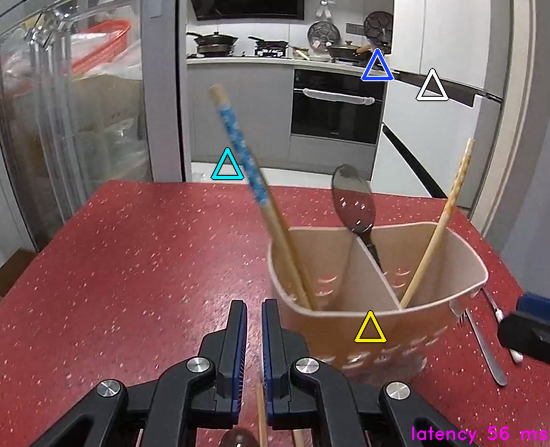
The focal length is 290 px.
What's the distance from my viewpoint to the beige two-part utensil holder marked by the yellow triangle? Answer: 18 cm
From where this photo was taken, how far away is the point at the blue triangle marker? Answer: 180 cm
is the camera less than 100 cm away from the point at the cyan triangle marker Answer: no
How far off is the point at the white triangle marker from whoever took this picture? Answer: 75 cm
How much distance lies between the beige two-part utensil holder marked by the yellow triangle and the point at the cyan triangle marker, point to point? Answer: 215 cm
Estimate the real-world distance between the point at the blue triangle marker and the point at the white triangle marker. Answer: 130 cm
